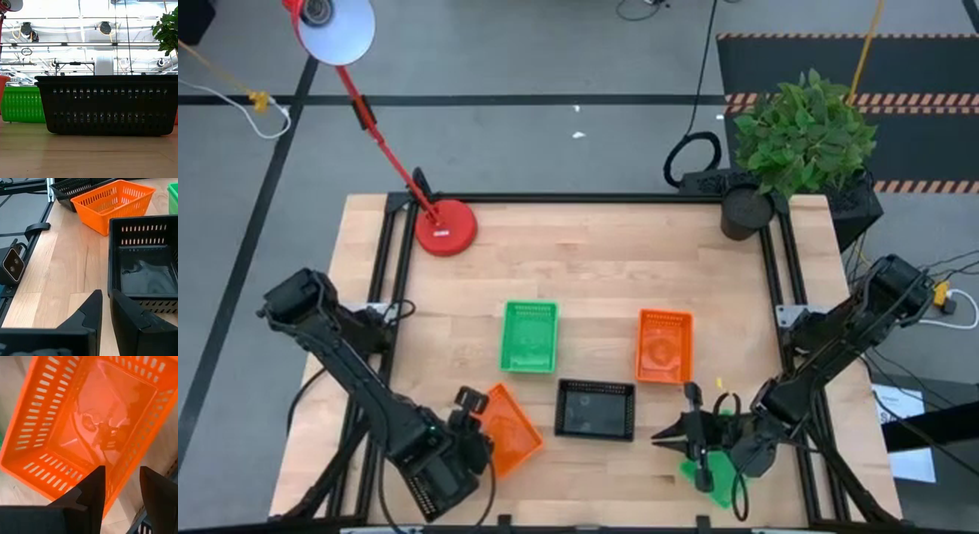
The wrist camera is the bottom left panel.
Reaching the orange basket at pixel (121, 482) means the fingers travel 0.0 centimeters to the left, 2.0 centimeters down and 2.2 centimeters forward.
